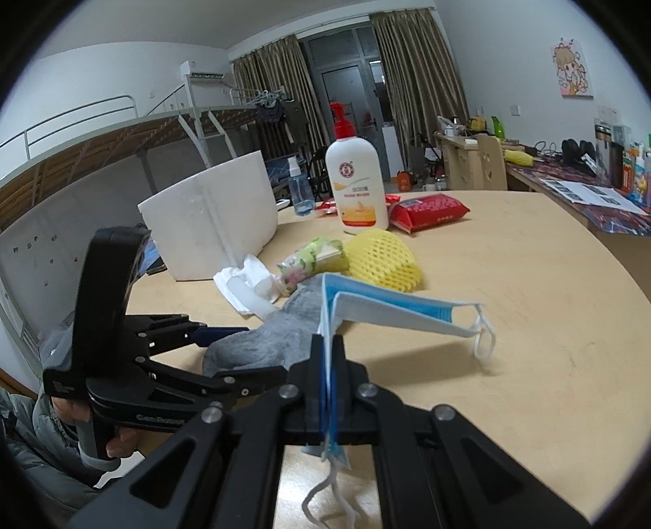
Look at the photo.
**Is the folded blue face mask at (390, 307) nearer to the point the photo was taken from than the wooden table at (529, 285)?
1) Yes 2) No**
1

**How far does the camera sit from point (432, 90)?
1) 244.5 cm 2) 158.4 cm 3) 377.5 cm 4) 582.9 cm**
1

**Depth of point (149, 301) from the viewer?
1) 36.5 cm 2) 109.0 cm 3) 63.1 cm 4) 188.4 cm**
1

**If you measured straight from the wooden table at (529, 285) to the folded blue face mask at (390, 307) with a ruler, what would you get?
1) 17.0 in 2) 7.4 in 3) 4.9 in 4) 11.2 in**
2

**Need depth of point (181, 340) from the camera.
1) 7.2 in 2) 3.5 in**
1

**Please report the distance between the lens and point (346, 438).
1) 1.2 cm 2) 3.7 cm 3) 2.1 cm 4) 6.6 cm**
4

